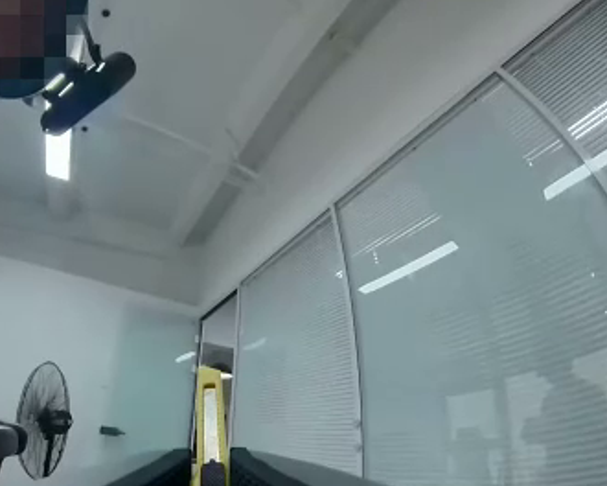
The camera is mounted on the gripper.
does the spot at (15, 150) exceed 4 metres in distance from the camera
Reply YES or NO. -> NO
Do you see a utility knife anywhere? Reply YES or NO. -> YES
